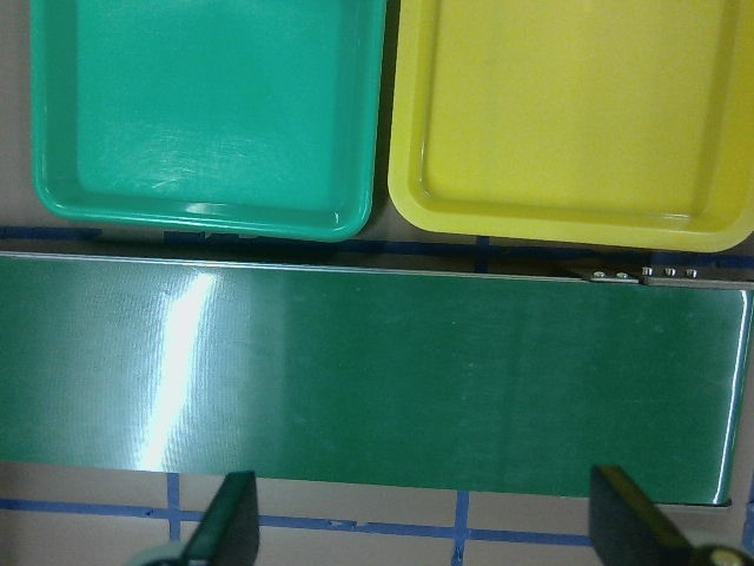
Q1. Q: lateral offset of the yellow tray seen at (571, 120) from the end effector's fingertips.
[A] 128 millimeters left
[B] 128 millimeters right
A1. [B]

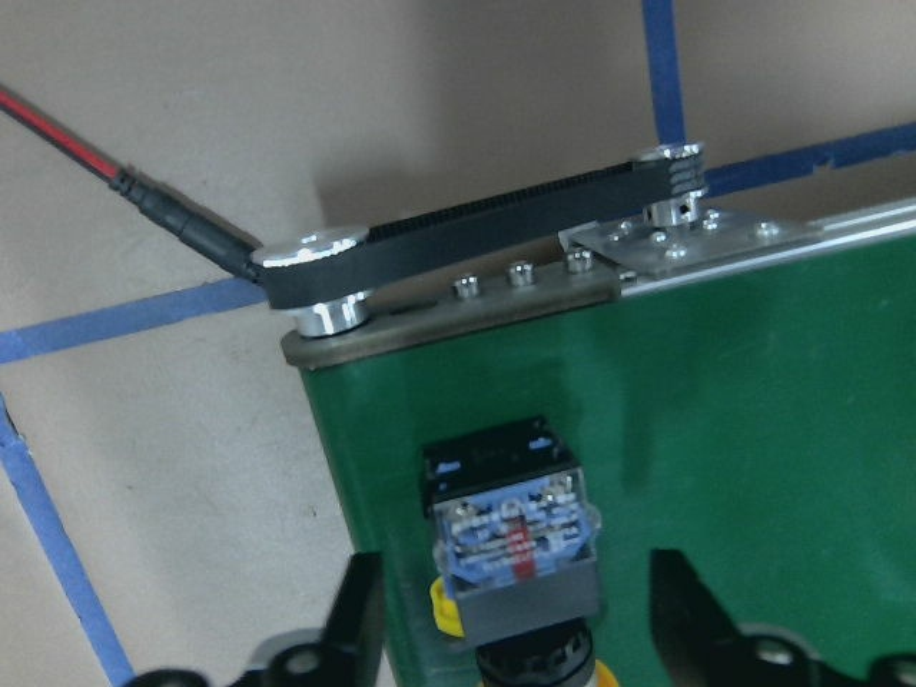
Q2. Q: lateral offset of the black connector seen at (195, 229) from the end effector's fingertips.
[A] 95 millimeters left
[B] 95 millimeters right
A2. [A]

